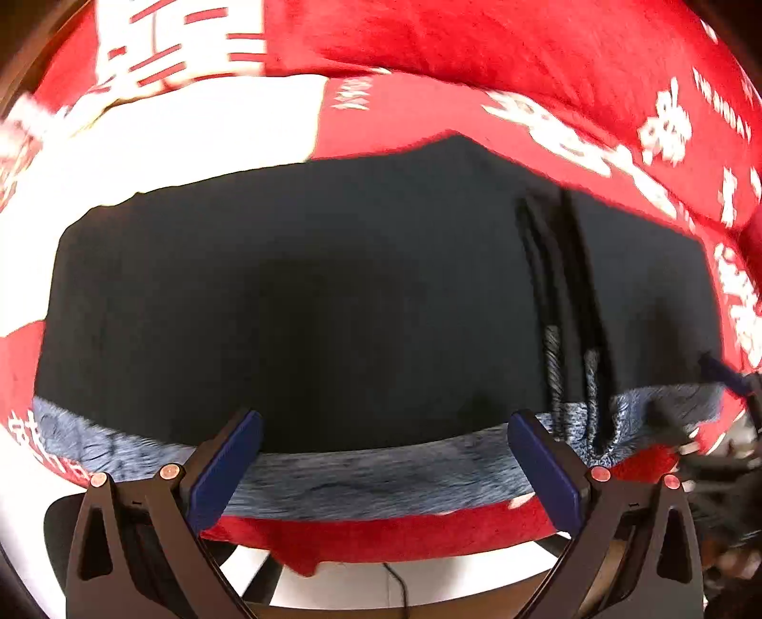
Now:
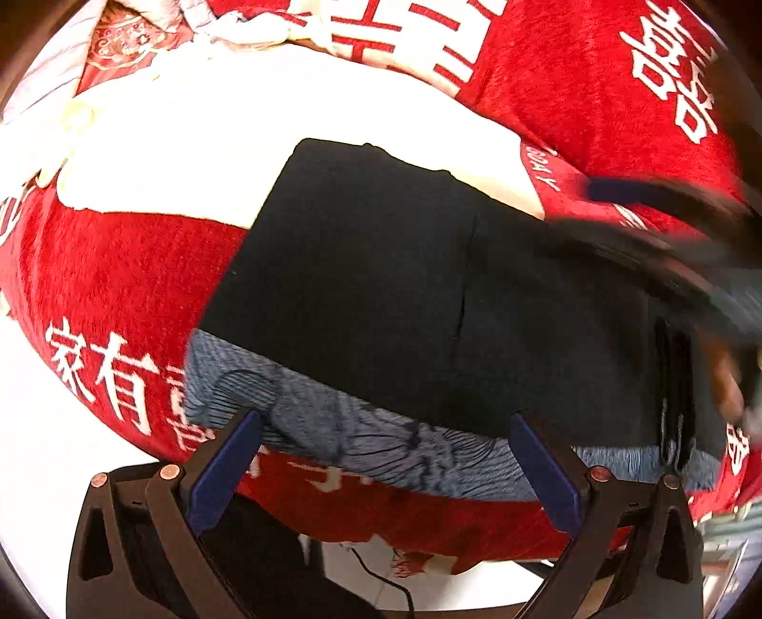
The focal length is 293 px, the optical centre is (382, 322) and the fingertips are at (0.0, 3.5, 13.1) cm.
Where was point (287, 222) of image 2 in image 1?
[65, 301]
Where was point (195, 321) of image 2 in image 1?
[33, 392]
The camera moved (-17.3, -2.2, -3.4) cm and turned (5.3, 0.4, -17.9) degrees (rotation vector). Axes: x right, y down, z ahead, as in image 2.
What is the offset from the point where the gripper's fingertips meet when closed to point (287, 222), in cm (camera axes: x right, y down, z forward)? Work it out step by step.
Match in image 1: (65, 301)
Lens distortion: too large to triangulate
Depth ~ 12.9 cm
Right of the camera ~ -4.6 cm
Down from the camera ~ -4.7 cm
Offset = (right, down, depth) - fingertips = (-4.6, -4.7, 12.9) - (0.0, 3.5, 13.1) = (-4.6, -8.2, -0.2) cm
Is that point where the fingertips would close? no
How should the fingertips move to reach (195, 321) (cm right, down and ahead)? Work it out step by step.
Match in image 1: (33, 392)
Lens distortion: too large to triangulate
Depth ~ 11.8 cm
Right of the camera ~ -8.8 cm
Down from the camera ~ 0.0 cm
Offset = (right, down, depth) - fingertips = (-8.8, 0.0, 11.8) - (0.0, 3.5, 13.1) = (-8.8, -3.5, -1.3) cm
Is that point where the fingertips would close? no
